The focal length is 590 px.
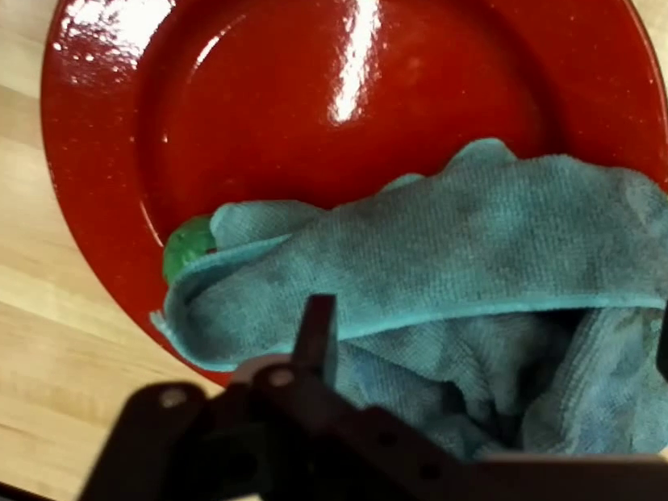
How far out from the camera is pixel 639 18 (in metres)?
0.192

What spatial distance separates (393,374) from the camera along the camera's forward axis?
230 millimetres

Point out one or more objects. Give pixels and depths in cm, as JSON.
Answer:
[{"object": "red plate", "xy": [351, 52], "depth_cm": 23.8}, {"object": "blue-green towel", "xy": [440, 246], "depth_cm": 20.5}]

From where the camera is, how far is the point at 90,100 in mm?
256

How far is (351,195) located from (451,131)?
5.4 cm

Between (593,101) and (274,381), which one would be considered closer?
(274,381)

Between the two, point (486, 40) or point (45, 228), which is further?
point (45, 228)

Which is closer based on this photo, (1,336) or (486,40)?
(486,40)

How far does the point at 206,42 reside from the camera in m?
0.248

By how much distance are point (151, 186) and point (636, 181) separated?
20.6 centimetres

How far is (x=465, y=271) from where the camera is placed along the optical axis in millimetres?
199

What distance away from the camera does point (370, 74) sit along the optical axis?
24.1 cm

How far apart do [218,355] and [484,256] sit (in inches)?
4.25

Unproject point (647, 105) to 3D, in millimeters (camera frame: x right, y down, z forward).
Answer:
(113, -52, 203)

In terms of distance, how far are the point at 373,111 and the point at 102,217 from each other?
0.134 metres

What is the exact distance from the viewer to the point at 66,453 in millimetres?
415

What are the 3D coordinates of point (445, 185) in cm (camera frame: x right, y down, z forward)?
(4.1, -2.4, 21.5)

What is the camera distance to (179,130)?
0.884 ft
